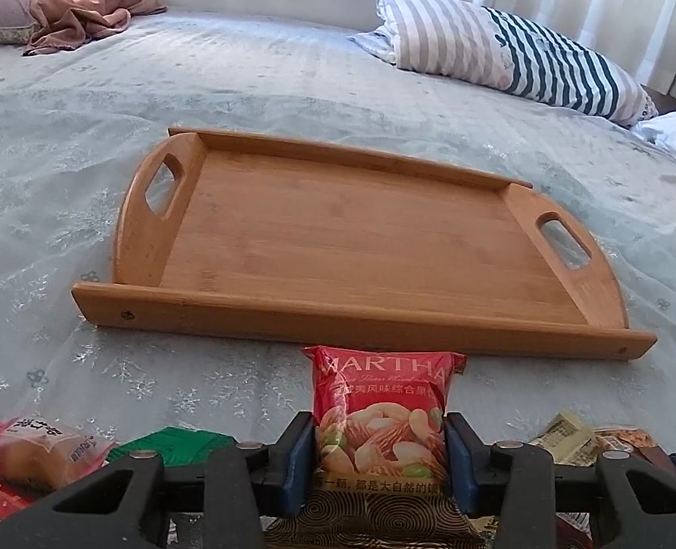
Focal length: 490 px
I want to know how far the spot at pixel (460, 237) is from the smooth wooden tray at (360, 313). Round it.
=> Approximately 17 cm.
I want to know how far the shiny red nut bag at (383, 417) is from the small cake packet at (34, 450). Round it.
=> Approximately 14 cm.
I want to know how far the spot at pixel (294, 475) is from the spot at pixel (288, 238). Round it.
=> Approximately 25 cm.
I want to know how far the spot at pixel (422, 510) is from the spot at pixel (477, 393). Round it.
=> Approximately 15 cm.
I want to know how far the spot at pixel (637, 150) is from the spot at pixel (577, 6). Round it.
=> Approximately 76 cm.
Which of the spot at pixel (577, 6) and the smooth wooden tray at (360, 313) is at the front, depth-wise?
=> The smooth wooden tray at (360, 313) is the nearer one.
